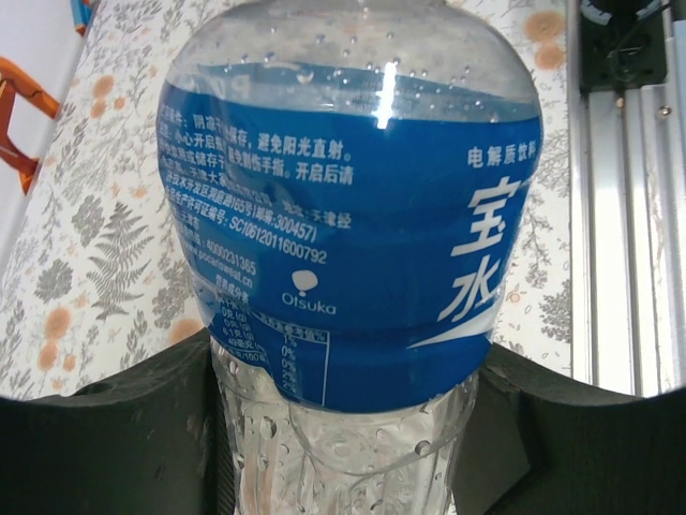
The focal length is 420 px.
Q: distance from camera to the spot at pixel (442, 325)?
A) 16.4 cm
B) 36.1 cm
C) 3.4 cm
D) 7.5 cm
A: D
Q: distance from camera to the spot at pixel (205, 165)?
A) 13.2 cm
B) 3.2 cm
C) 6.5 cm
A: C
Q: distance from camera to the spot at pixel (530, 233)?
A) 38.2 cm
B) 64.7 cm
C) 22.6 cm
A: A
